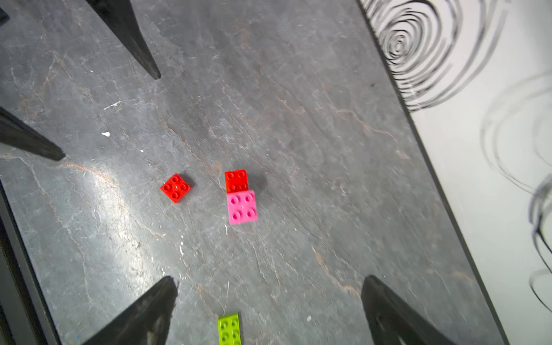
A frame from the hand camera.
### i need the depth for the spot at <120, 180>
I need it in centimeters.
29.6cm

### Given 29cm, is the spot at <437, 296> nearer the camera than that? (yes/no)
no

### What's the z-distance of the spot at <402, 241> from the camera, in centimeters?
40.1cm

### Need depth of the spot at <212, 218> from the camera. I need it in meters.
0.320m

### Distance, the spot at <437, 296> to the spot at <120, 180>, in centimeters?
63.6cm

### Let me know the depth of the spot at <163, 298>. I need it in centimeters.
8.1cm

